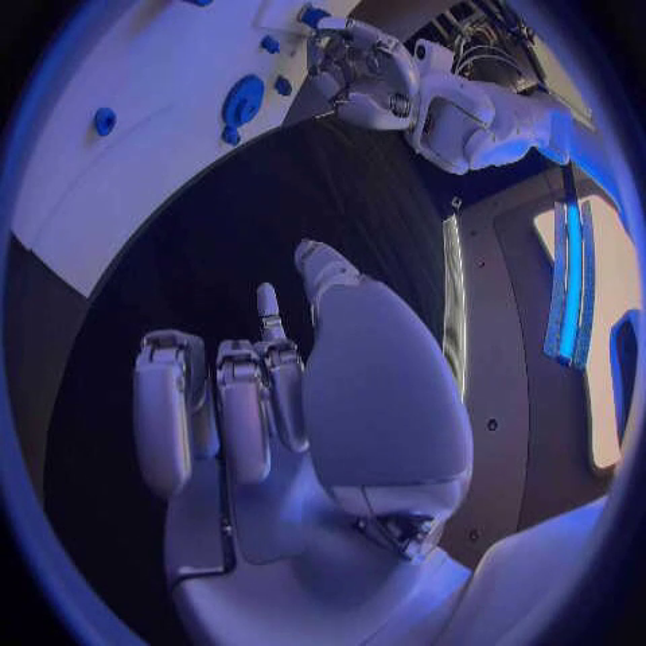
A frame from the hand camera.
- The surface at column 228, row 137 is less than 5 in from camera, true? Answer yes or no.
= No.
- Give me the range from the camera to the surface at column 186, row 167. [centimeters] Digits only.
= 15.7
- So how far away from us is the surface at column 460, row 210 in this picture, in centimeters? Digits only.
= 192.8
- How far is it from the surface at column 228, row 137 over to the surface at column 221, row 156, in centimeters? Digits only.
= 3.9
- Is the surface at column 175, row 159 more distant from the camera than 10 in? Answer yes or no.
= No.
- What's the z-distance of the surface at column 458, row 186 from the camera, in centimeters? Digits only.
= 182.1
